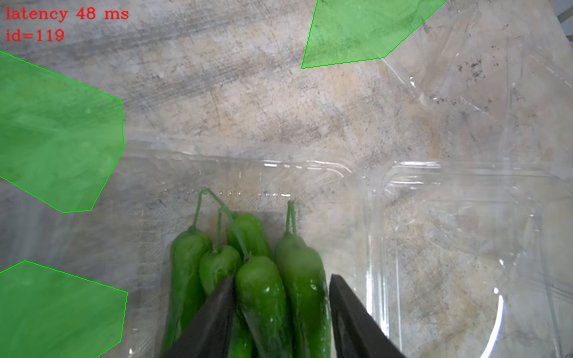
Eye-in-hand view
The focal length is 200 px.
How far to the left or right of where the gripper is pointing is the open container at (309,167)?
Right by 19 millimetres

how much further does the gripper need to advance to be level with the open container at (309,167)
75 millimetres

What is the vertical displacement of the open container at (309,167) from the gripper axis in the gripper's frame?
Up by 24 millimetres

